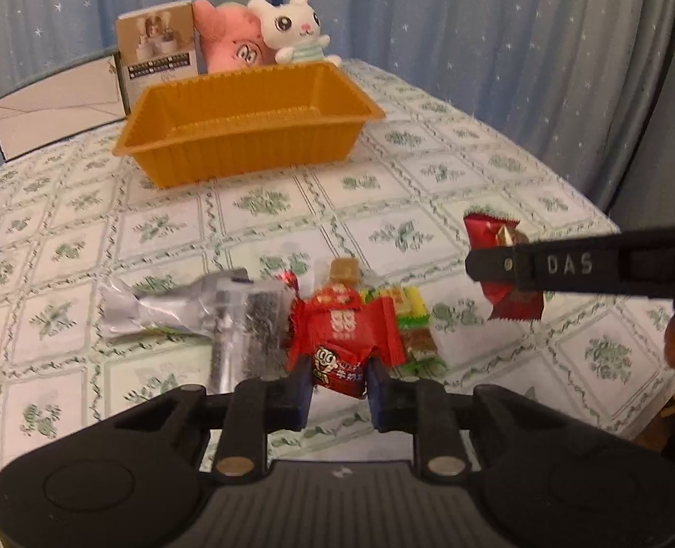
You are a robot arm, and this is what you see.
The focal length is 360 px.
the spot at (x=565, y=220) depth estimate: 13.0 inches.
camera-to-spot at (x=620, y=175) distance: 37.7 inches.
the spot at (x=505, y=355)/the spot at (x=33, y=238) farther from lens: The spot at (x=33, y=238).
